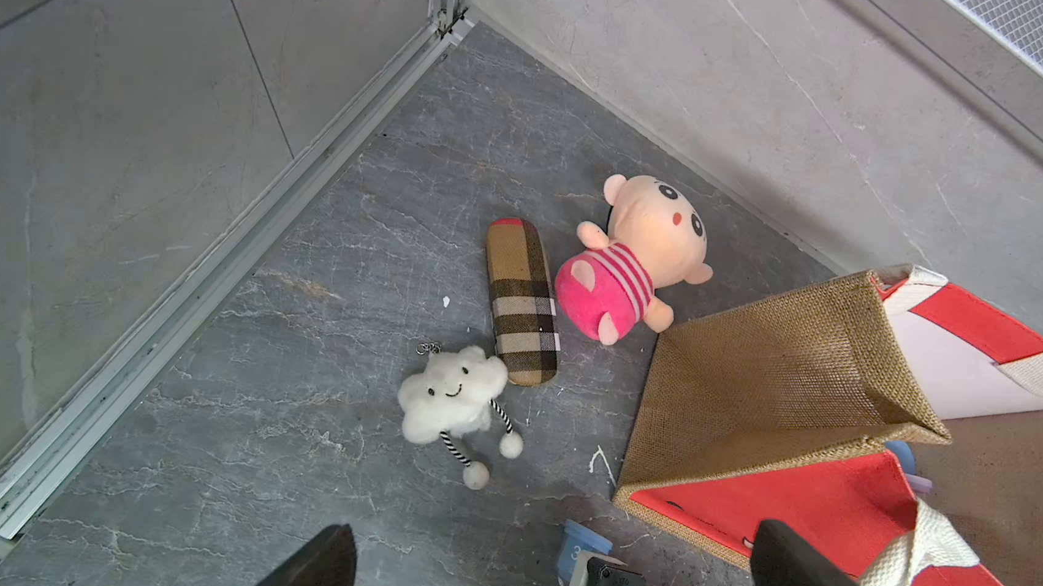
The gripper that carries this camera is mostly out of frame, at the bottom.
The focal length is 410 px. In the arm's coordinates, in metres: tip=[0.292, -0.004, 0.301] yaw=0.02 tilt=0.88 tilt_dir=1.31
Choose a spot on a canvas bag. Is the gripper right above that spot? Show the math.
Canvas bag: pixel (782, 387)
Where the gripper would land: (449, 505)
Offset right in the picture ≈ 0.225 m
Offset up in the picture ≈ 0.079 m
Picture right, in the arm's axes = (cos(yaw), sin(yaw)) = (cos(0.02), sin(0.02)) = (1.000, 0.020)
Picture up, in the arm's axes = (-sin(yaw), cos(yaw)) = (-0.020, 1.000)
Move = offset right · picture right + offset up · picture up = 0.225 · (1.000, 0.020) + 0.079 · (-0.020, 1.000) = (0.223, 0.084) m
Goal = tip + move = (0.292, -0.004) + (0.223, 0.084) = (0.515, 0.080) m
Length of the move = √(0.223² + 0.084²) = 0.238 m
Lined up (within 0.02 m)? 0.238 ≥ 0.02, so no
